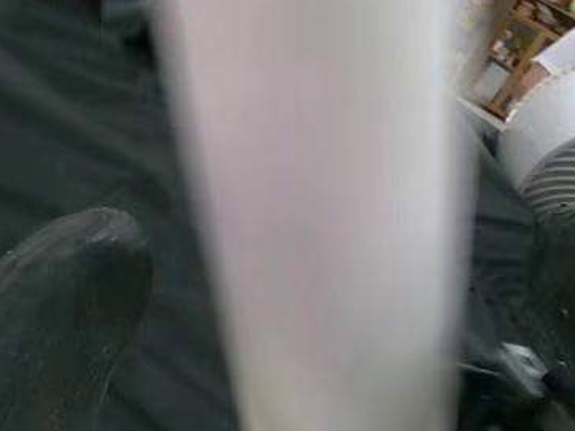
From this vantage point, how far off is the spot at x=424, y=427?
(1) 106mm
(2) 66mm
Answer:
(1)
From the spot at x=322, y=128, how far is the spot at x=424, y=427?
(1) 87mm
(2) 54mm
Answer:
(2)
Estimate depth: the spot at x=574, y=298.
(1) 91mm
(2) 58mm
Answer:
(1)
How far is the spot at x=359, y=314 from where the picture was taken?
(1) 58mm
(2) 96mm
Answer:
(2)
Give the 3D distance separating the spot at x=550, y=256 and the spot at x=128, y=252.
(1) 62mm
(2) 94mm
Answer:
(1)
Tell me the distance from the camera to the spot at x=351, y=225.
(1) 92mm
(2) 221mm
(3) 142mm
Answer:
(1)
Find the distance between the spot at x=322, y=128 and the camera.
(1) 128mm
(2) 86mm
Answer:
(2)
